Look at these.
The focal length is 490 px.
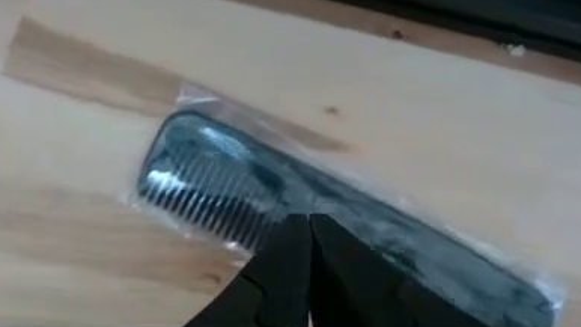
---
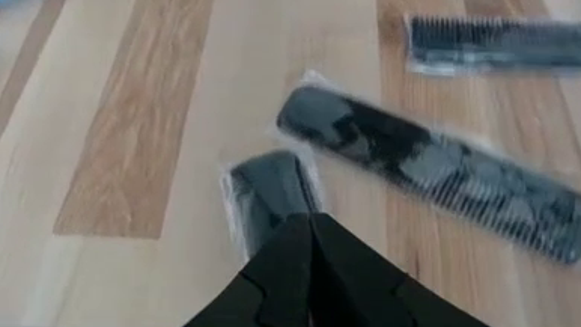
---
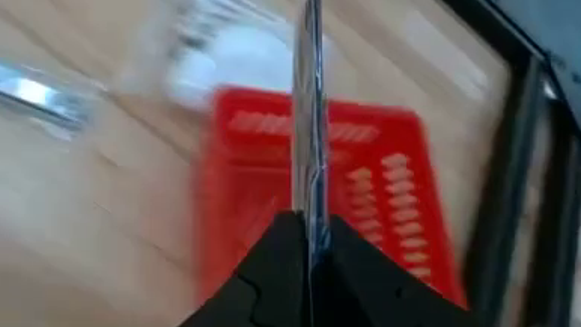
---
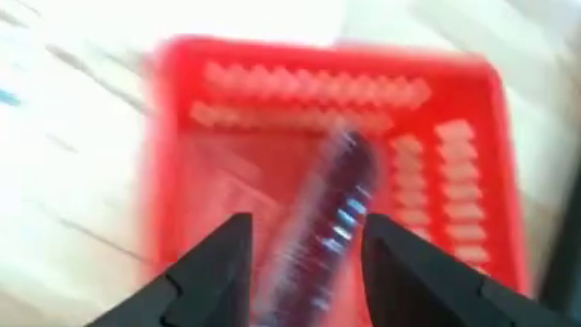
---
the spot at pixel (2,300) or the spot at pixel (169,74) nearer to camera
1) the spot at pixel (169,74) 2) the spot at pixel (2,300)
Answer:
1) the spot at pixel (169,74)
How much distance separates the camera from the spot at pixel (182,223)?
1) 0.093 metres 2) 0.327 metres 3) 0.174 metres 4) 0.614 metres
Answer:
3) 0.174 metres
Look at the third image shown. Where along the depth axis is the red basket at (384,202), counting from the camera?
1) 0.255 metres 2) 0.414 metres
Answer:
1) 0.255 metres
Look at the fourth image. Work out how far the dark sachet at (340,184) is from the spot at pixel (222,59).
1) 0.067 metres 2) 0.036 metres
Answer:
1) 0.067 metres
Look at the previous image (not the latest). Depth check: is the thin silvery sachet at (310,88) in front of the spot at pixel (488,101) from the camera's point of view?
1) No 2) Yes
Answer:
2) Yes
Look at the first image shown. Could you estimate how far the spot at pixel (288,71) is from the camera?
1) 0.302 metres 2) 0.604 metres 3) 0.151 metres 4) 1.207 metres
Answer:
3) 0.151 metres
